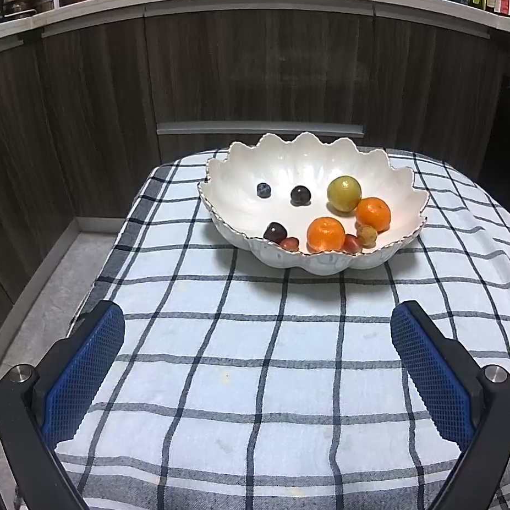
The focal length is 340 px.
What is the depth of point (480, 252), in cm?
37.8
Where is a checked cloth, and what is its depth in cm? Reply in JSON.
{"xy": [256, 411], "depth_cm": 23.5}
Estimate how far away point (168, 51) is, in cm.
80.6
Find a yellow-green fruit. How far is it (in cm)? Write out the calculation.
Position in the image: (345, 193)
Endpoints: (336, 178), (352, 210)
Size in pixels = √((352 − 336)² + (210 − 178)²) = 36 px
Physical size ≈ 4.7 cm
Depth = focal length × physical size ÷ size in pixels = 340 × 4.7 ÷ 36 = 44.4 cm
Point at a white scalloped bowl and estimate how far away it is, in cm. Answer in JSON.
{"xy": [305, 160], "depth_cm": 53.0}
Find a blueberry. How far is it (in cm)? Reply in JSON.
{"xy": [299, 195], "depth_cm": 46.5}
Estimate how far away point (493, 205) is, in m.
0.46
